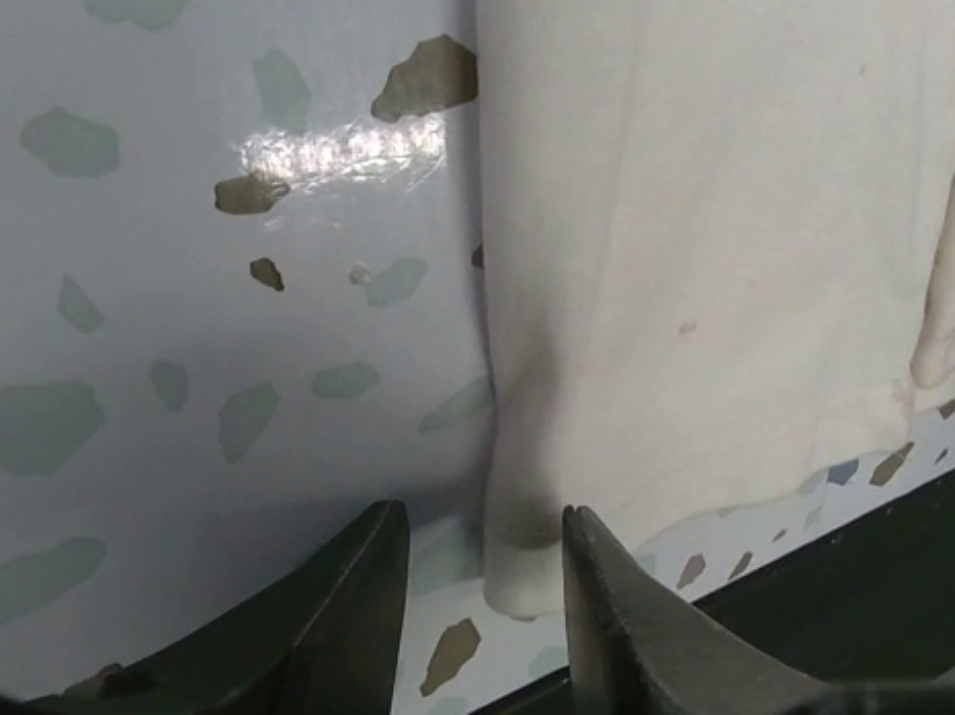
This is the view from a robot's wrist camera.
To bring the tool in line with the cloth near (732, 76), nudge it right.
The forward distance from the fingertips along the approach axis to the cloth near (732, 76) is 62 mm.
